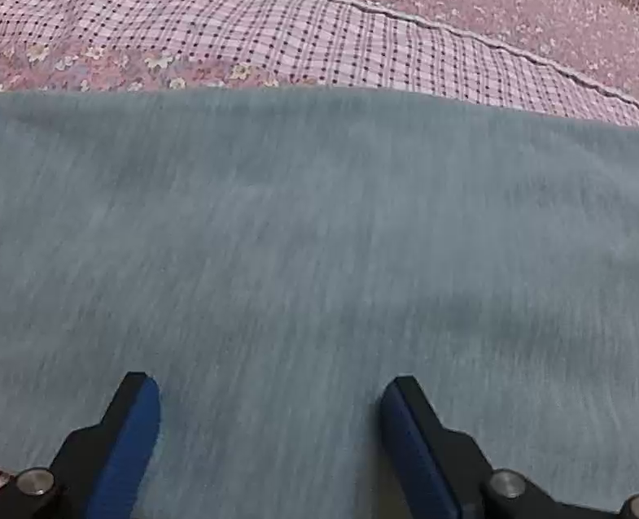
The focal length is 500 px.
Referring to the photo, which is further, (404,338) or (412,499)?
(404,338)

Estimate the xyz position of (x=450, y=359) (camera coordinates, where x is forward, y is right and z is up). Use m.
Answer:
(0.137, 0.038, -0.028)

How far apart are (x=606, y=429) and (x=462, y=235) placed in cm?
8.0

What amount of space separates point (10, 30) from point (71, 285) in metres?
0.16

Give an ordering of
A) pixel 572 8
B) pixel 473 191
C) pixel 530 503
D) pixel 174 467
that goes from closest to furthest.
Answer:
pixel 530 503 → pixel 174 467 → pixel 473 191 → pixel 572 8

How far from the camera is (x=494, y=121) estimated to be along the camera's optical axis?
0.20m

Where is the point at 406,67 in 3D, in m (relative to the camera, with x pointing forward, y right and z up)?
(0.222, 0.043, 0.091)

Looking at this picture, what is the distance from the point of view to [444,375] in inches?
5.28

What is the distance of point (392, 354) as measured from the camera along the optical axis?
13.5 centimetres

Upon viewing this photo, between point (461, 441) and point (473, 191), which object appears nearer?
point (461, 441)

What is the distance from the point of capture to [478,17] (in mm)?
276

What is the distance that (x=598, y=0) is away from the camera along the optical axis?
0.36m

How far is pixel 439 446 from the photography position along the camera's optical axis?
9.2 centimetres

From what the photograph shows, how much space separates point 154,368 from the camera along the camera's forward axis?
12.8cm

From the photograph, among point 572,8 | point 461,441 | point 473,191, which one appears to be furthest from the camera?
point 572,8

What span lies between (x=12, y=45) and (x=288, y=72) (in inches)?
5.54

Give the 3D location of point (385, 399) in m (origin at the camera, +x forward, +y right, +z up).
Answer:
(0.122, 0.017, -0.035)

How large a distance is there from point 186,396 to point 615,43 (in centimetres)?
38.4

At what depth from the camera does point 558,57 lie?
0.27 m

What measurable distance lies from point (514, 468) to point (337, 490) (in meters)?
0.05

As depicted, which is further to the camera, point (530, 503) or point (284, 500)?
point (284, 500)

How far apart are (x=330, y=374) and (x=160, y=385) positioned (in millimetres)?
46

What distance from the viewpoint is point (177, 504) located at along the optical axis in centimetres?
10.9
